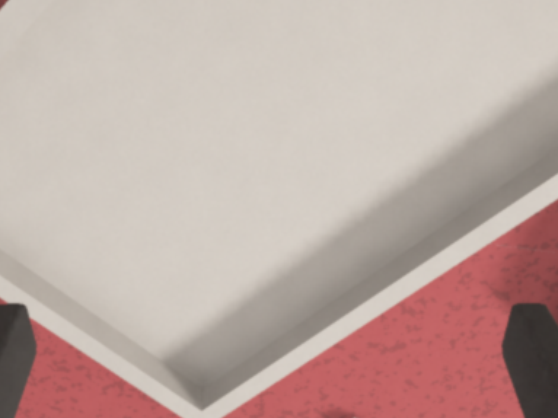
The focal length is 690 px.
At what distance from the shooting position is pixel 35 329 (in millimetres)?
257

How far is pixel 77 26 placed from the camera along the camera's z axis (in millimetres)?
190

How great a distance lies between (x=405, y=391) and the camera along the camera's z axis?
283 millimetres

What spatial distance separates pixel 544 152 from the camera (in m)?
0.219

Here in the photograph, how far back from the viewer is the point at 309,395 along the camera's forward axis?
0.283 m

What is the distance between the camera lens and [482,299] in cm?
25.7

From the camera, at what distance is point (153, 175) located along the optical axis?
0.218 metres

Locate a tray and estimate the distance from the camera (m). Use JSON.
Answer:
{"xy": [328, 82], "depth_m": 0.203}

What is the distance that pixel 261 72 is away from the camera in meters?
0.200
